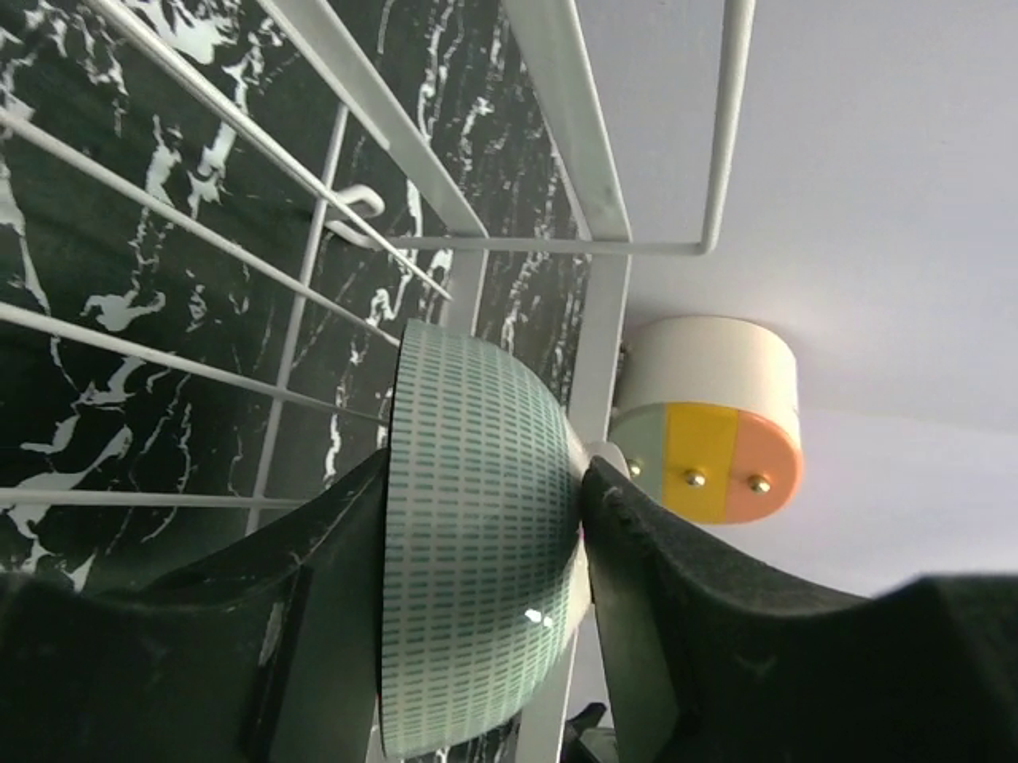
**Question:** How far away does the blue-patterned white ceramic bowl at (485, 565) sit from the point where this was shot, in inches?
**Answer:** 4.7 in

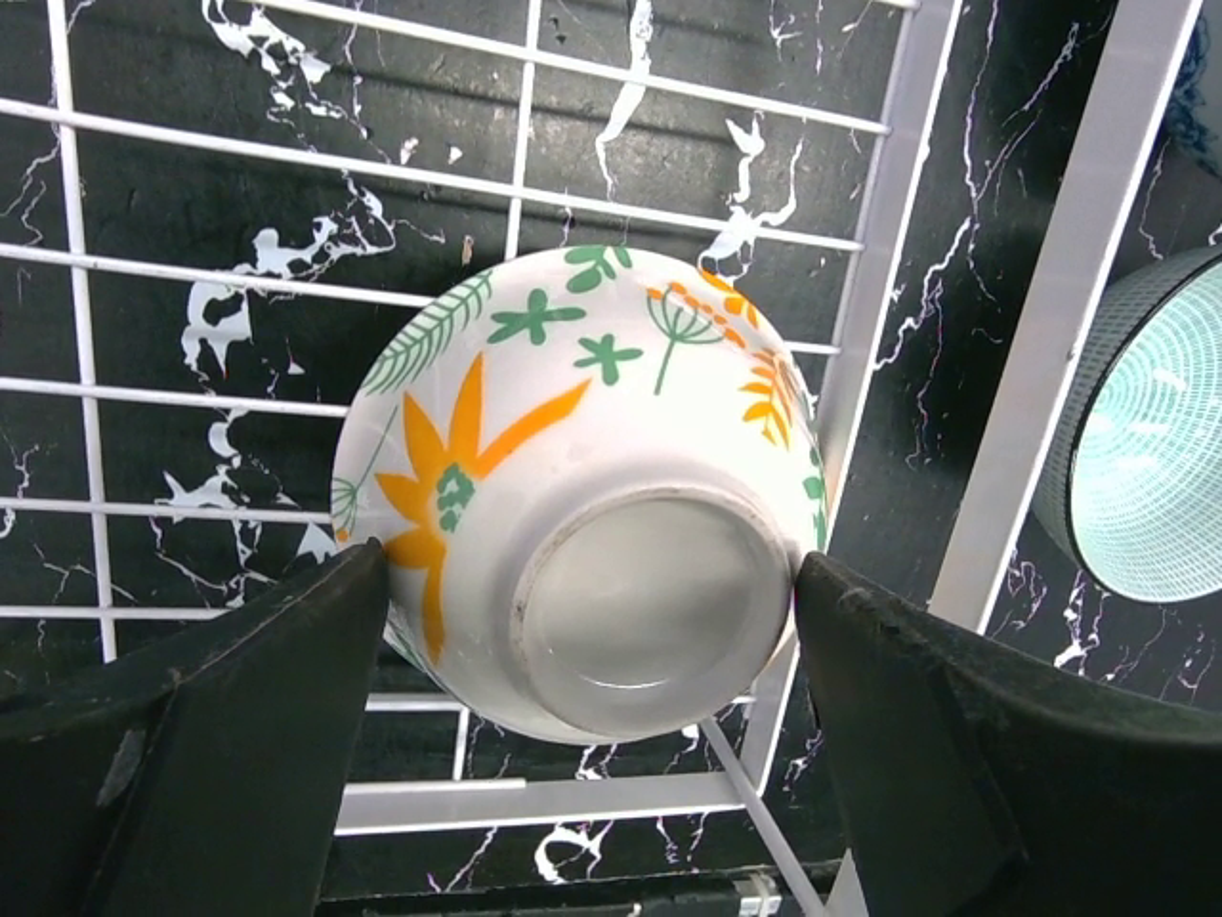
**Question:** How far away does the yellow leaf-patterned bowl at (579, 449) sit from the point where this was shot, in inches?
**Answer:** 4.8 in

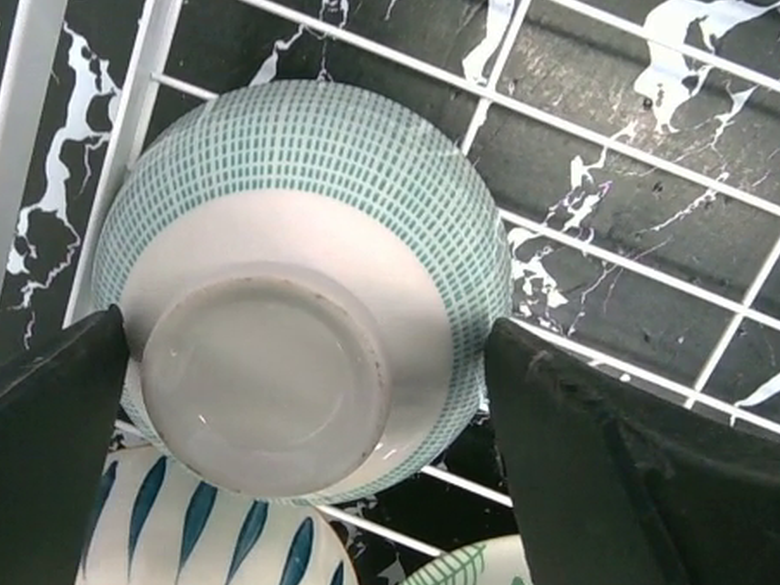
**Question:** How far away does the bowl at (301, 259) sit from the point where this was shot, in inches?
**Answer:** 5.0 in

